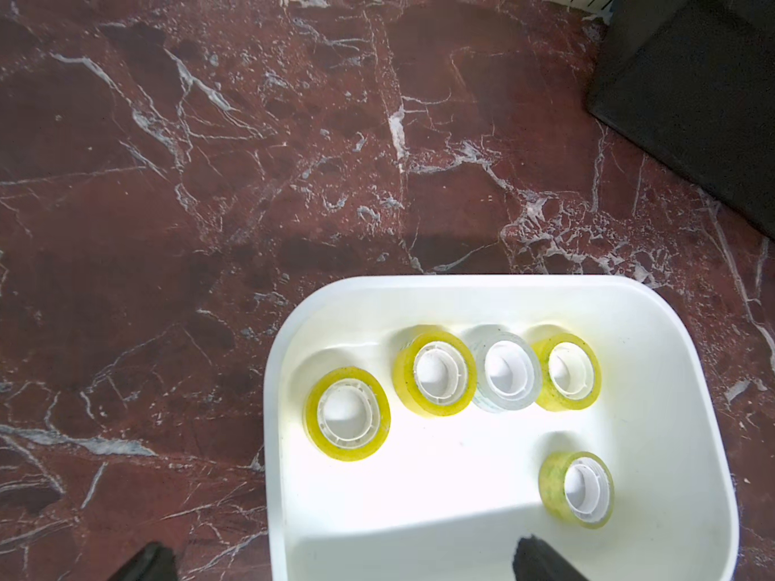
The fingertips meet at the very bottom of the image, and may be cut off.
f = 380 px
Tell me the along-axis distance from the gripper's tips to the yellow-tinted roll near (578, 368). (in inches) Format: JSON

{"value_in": 6.3}

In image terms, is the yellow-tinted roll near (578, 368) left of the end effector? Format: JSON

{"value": false}

